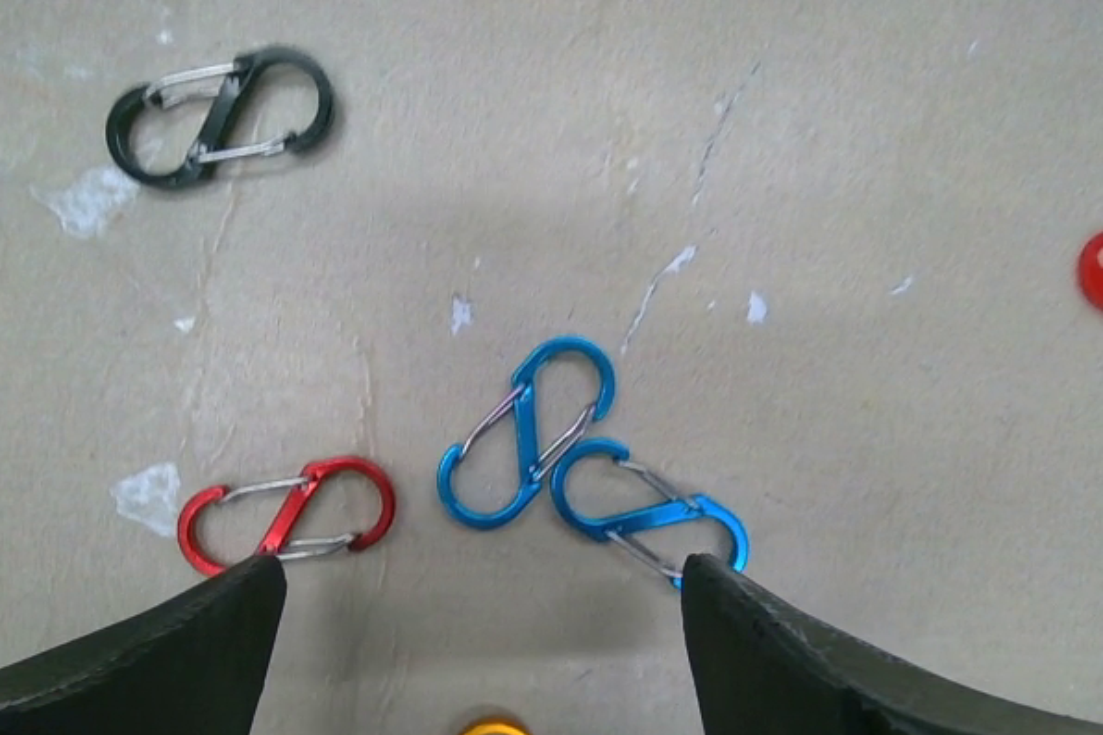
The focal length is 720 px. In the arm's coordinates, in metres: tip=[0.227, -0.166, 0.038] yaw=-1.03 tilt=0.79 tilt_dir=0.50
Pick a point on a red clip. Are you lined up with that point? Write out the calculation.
Red clip: at (315, 473)
Where the gripper would land, going straight down: (479, 549)
Error right in the picture ≈ -0.038 m
Error up in the picture ≈ 0.018 m
Picture right, in the arm's axes = (cos(yaw), sin(yaw)) = (cos(-1.03), sin(-1.03)) = (0.515, -0.857)
Picture up, in the arm's axes = (-sin(yaw), cos(yaw)) = (0.857, 0.515)
Move = error right · picture right + error up · picture up = -0.038 · (0.515, -0.857) + 0.018 · (0.857, 0.515) = (-0.004, 0.042) m
New position = tip + move = (0.227, -0.166) + (-0.004, 0.042) = (0.223, -0.124) m
Length of the move = √((-0.004)² + 0.042²) = 0.042 m
Lined up (within 0.02 m)? 0.042 ≥ 0.02, so no
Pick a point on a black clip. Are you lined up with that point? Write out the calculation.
Black clip: at (208, 152)
Where the gripper would land, going straight down: (479, 549)
Error right in the picture ≈ -0.061 m
Error up in the picture ≈ 0.090 m
Picture right, in the arm's axes = (cos(yaw), sin(yaw)) = (cos(-1.03), sin(-1.03)) = (0.515, -0.857)
Picture up, in the arm's axes = (-sin(yaw), cos(yaw)) = (0.857, 0.515)
Move = error right · picture right + error up · picture up = -0.061 · (0.515, -0.857) + 0.090 · (0.857, 0.515) = (0.046, 0.099) m
New position = tip + move = (0.227, -0.166) + (0.046, 0.099) = (0.273, -0.067) m
Length of the move = √(0.046² + 0.099²) = 0.109 m
Lined up (within 0.02 m)? 0.109 ≥ 0.02, so no
